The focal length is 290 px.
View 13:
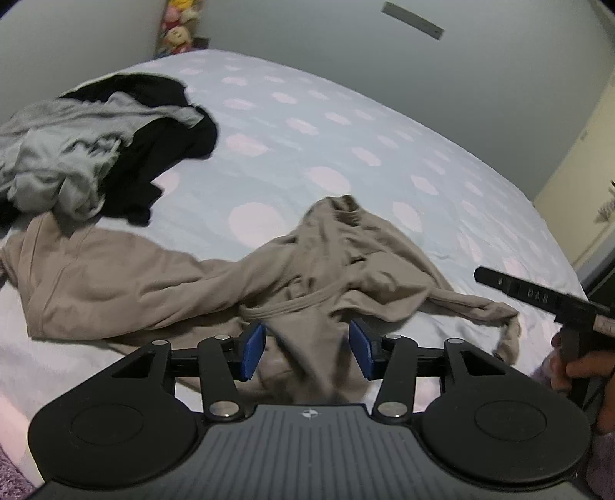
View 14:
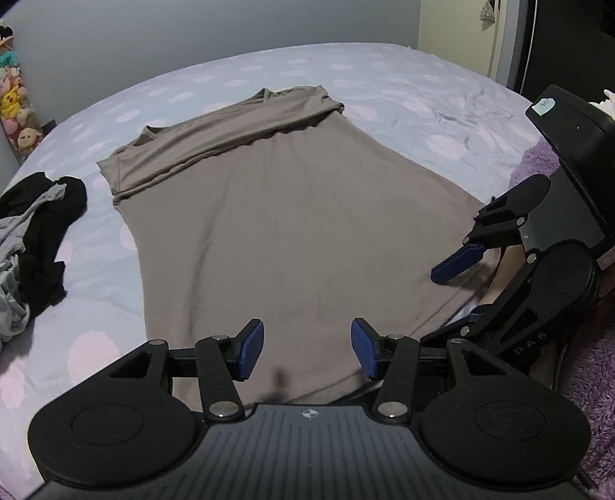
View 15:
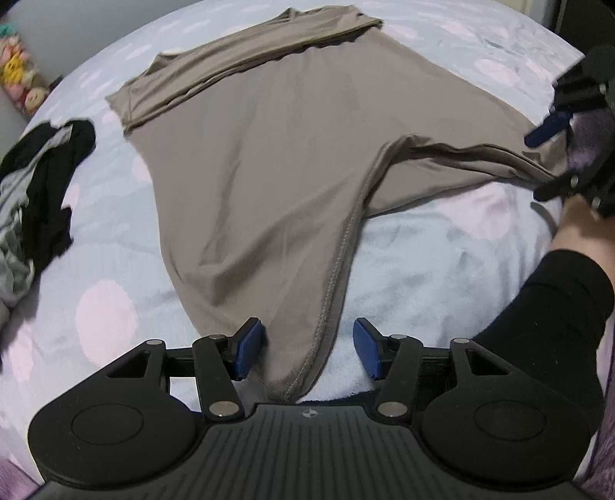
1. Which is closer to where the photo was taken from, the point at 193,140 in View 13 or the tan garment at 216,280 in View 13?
tan garment at 216,280 in View 13
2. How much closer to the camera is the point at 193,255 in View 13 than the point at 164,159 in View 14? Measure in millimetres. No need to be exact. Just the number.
114
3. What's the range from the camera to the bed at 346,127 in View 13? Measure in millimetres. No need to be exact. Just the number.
627
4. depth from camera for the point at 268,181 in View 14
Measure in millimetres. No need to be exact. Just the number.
327
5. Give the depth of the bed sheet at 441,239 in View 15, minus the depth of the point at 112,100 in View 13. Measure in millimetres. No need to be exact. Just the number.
-178
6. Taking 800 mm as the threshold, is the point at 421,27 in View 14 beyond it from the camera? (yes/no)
yes
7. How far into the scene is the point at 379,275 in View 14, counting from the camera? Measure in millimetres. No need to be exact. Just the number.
240
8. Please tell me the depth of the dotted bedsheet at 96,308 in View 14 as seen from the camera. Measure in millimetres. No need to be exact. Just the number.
215
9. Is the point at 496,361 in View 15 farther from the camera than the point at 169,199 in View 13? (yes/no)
no
